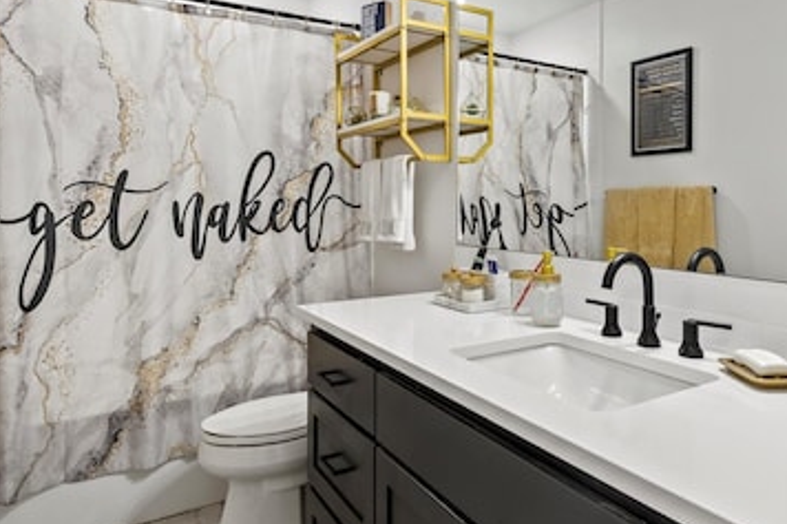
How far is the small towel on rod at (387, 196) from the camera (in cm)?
217.2
